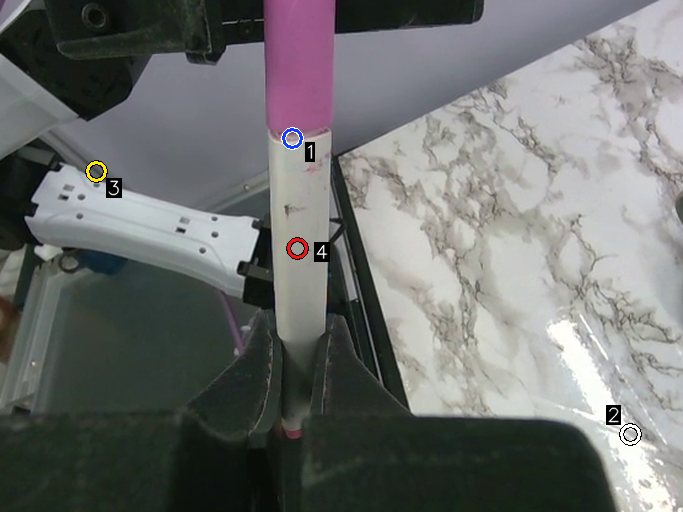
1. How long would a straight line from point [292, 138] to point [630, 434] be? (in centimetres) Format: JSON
{"estimate_cm": 39.4}
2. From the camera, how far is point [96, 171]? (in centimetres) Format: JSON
{"estimate_cm": 67.3}
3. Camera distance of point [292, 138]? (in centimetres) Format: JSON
{"estimate_cm": 9.0}
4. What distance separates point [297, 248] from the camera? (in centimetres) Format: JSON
{"estimate_cm": 10.4}
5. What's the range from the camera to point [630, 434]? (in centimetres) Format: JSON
{"estimate_cm": 36.9}
